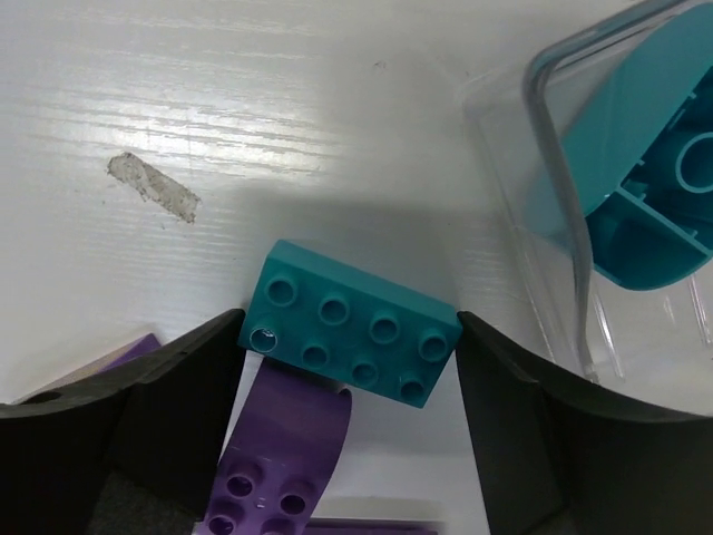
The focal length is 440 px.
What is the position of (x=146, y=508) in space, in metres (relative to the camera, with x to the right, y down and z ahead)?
(-0.043, 0.047, 0.084)

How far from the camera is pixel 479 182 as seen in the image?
0.455ft

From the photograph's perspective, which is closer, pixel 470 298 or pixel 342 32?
pixel 342 32

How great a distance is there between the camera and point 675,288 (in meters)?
0.150

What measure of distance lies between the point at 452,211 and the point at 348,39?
0.060 meters

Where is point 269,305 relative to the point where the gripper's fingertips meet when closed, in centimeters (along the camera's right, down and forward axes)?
(-2.3, -0.7, -2.0)

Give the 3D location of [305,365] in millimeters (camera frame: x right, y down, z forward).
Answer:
(-18, 30, 132)

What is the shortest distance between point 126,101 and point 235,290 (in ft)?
0.218

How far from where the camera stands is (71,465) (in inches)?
2.45

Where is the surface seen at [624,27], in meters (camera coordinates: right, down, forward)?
(0.075, -0.069, 0.125)

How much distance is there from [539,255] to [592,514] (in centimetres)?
9.5

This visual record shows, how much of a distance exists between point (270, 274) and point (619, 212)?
0.308 ft

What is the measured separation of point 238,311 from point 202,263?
0.80 inches

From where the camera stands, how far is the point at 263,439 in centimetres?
12.7

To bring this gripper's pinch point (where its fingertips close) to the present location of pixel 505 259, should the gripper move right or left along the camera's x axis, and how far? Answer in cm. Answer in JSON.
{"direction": "right", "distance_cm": 5.2}

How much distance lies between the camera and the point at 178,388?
97mm

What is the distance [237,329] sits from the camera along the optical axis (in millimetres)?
137

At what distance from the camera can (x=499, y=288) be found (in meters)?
0.149

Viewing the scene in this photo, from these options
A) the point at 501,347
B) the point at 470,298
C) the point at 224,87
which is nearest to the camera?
the point at 501,347

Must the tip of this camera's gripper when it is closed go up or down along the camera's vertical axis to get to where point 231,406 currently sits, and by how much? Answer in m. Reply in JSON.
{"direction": "down", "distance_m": 0.024}

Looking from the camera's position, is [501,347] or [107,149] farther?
[107,149]

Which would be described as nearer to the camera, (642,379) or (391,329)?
(391,329)

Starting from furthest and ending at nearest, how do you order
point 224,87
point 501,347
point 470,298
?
point 470,298 → point 224,87 → point 501,347

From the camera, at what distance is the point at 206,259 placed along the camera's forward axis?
0.475ft

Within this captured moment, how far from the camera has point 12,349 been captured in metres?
0.153

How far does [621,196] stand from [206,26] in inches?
4.66

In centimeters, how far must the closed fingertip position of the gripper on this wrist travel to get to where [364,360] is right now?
2.1
